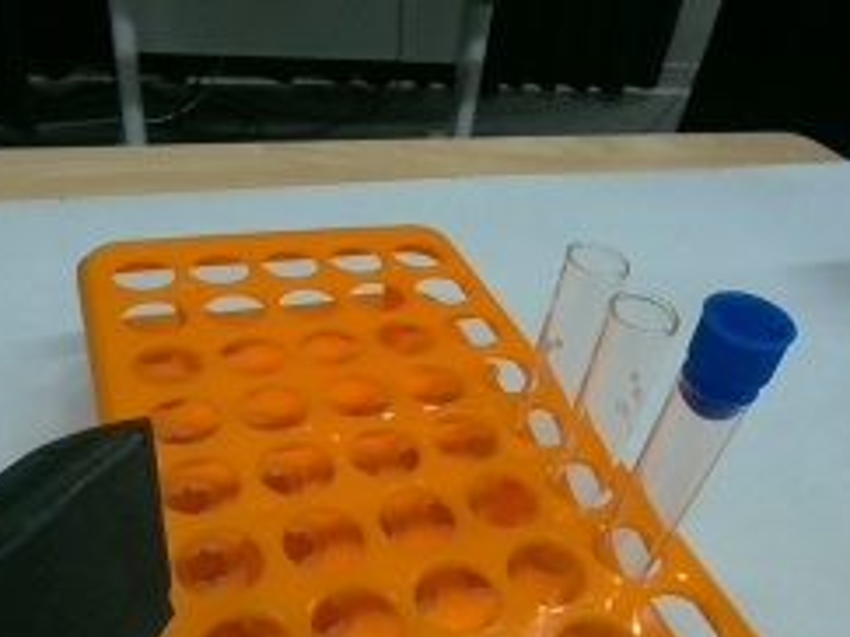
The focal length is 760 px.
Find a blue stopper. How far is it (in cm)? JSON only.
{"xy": [746, 327], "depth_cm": 13.2}
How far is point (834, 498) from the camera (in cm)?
28.3
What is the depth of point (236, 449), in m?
0.18
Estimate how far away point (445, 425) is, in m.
0.21
